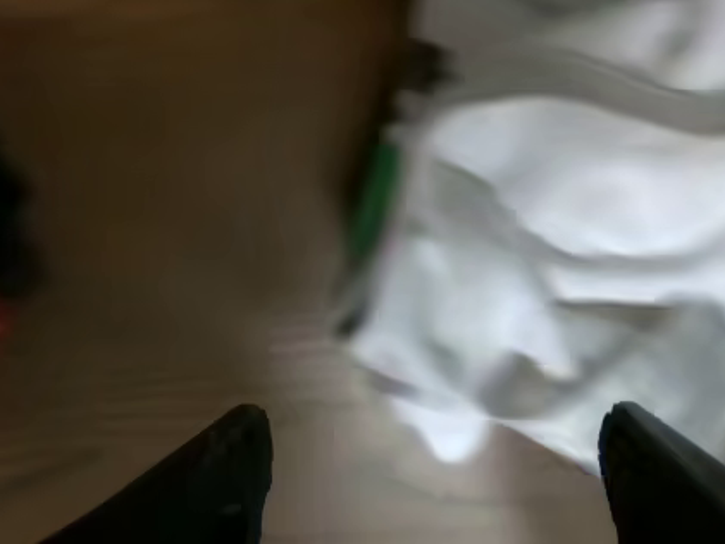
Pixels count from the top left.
how much distance between gripper fingers and the white cloth at (658, 145)
Report lengths in mm.

109

